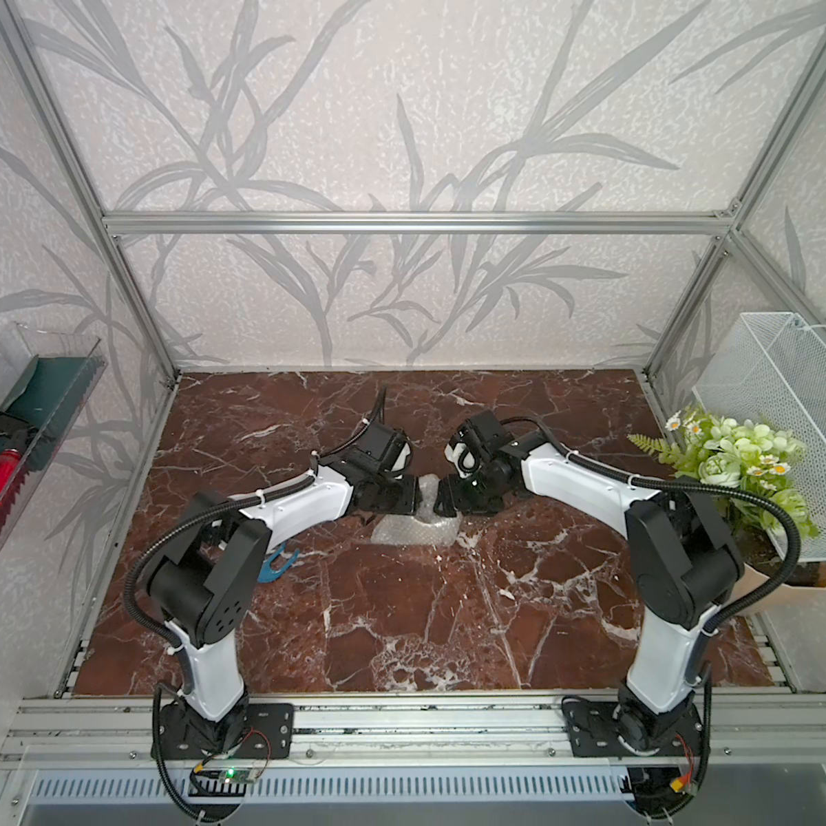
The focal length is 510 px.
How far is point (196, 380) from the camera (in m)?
1.217
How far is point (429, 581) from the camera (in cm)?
90.1
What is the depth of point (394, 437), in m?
0.761
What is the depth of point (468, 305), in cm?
113.8
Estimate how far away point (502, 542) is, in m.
0.948
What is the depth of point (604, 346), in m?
1.234
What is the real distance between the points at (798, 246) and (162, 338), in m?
1.260
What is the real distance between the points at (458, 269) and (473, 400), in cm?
29.8
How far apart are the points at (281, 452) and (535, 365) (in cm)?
65.3
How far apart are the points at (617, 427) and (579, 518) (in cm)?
26.8
